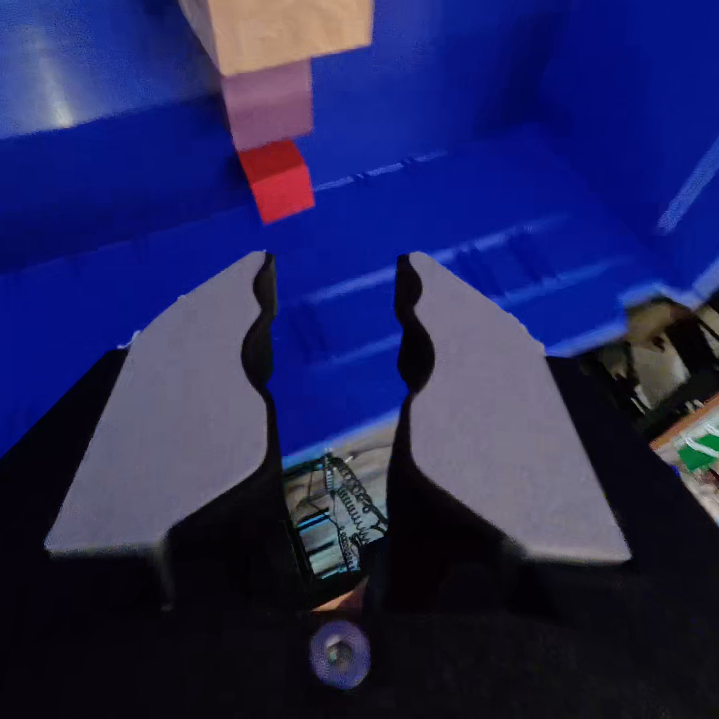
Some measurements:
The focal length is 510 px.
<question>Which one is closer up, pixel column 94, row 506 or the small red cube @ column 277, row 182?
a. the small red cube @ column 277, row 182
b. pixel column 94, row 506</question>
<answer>b</answer>
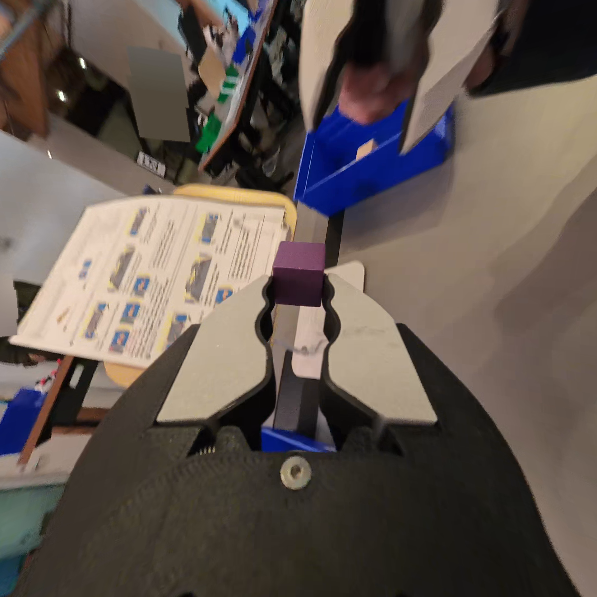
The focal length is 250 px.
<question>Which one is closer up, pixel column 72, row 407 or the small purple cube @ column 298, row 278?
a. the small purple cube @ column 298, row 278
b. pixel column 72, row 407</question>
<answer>a</answer>
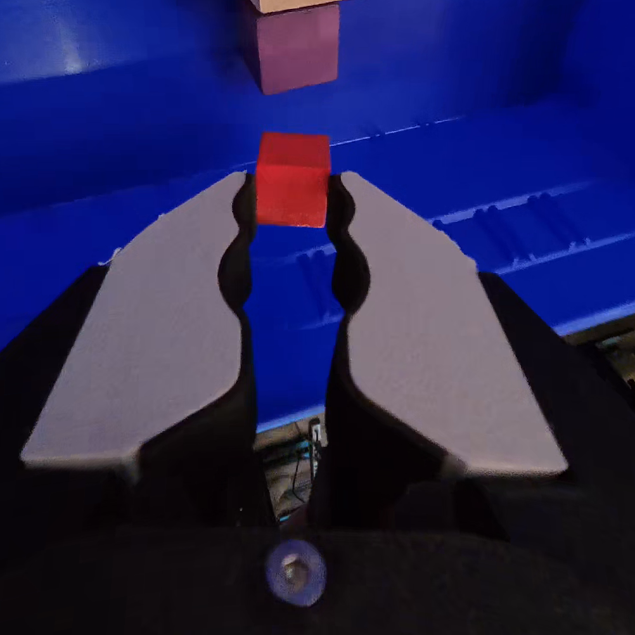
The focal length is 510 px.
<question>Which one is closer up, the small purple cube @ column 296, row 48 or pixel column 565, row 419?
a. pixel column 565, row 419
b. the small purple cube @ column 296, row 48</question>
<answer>a</answer>
